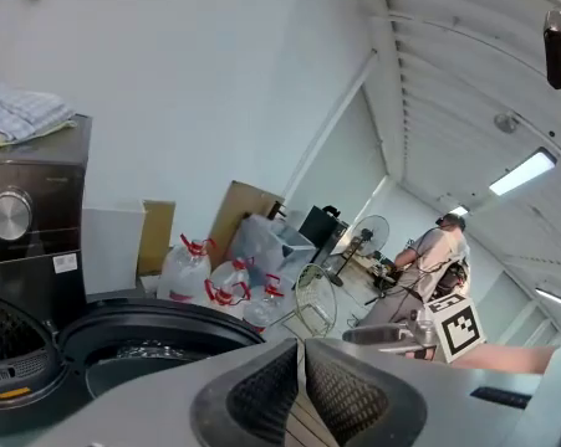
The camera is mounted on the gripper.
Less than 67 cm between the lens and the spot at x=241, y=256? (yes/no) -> no
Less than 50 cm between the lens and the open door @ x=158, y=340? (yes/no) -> yes
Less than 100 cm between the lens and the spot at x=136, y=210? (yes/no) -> yes
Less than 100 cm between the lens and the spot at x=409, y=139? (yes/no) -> no
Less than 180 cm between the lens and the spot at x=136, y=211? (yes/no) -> yes
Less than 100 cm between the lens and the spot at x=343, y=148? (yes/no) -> no
